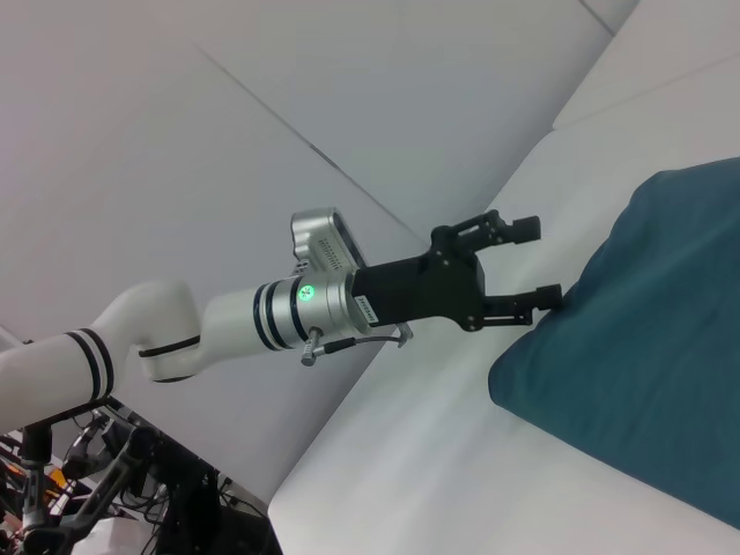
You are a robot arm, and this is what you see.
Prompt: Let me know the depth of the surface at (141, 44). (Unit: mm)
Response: 853

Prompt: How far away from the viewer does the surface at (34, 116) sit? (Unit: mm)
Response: 817

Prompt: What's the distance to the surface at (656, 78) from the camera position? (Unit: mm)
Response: 727

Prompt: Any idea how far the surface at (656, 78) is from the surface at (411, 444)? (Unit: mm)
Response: 451

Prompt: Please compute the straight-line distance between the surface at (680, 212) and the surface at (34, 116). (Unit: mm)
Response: 704

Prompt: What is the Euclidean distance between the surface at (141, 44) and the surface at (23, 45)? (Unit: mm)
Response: 130

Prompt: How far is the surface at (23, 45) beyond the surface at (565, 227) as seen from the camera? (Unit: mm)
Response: 165

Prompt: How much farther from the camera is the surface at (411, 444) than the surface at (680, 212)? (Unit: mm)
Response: 120

